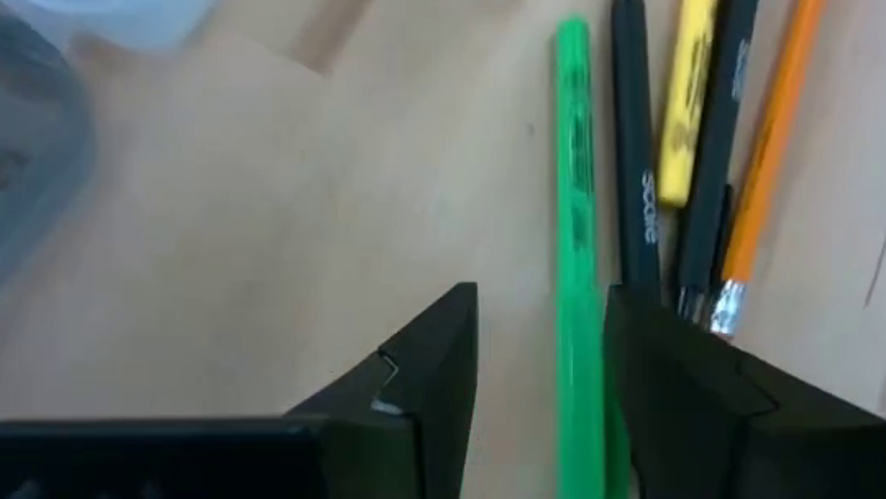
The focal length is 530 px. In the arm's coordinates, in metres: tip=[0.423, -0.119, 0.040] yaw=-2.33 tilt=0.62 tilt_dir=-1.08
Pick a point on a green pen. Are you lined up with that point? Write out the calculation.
Green pen: pixel (573, 243)
Where the gripper would land if lowered straight down: (508, 314)
Gap right in the picture ≈ 0.015 m
Gap up in the picture ≈ 0.018 m
Picture right, in the arm's axes = (cos(yaw), sin(yaw)) = (cos(-2.33), sin(-2.33)) = (-0.688, -0.725)
Picture up, in the arm's axes = (-sin(yaw), cos(yaw)) = (0.725, -0.688)
Move = gap right * picture right + gap up * picture up = 0.015 * (-0.688, -0.725) + 0.018 * (0.725, -0.688) = (0.003, -0.023) m
Goal = tip + move = (0.423, -0.119) + (0.003, -0.023) = (0.426, -0.142) m
Distance to move = sqrt(0.003^2 + (-0.023)^2) = 0.023 m
Lined up (within 0.02 m)? 0.023 >= 0.02, so no
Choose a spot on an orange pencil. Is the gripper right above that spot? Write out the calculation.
Orange pencil: pixel (778, 110)
Where the gripper would land if lowered straight down: (508, 314)
Gap right in the picture ≈ 0.083 m
Gap up in the picture ≈ 0.061 m
Picture right, in the arm's axes = (cos(yaw), sin(yaw)) = (cos(-2.33), sin(-2.33)) = (-0.688, -0.725)
Picture up, in the arm's axes = (-sin(yaw), cos(yaw)) = (0.725, -0.688)
Move = gap right * picture right + gap up * picture up = 0.083 * (-0.688, -0.725) + 0.061 * (0.725, -0.688) = (-0.013, -0.102) m
Goal = tip + move = (0.423, -0.119) + (-0.013, -0.102) = (0.410, -0.221) m
Distance to move = sqrt((-0.013)^2 + (-0.102)^2) = 0.103 m
Lined up (within 0.02 m)? 0.103 >= 0.02, so no
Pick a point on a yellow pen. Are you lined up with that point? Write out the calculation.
Yellow pen: pixel (696, 63)
Where the gripper would land if lowered straight down: (508, 314)
Gap right in the picture ≈ 0.053 m
Gap up in the picture ≈ 0.071 m
Picture right, in the arm's axes = (cos(yaw), sin(yaw)) = (cos(-2.33), sin(-2.33)) = (-0.688, -0.725)
Picture up, in the arm's axes = (-sin(yaw), cos(yaw)) = (0.725, -0.688)
Move = gap right * picture right + gap up * picture up = 0.053 * (-0.688, -0.725) + 0.071 * (0.725, -0.688) = (0.015, -0.087) m
Goal = tip + move = (0.423, -0.119) + (0.015, -0.087) = (0.438, -0.206) m
Distance to move = sqrt(0.015^2 + (-0.087)^2) = 0.088 m
Lined up (within 0.02 m)? 0.088 >= 0.02, so no
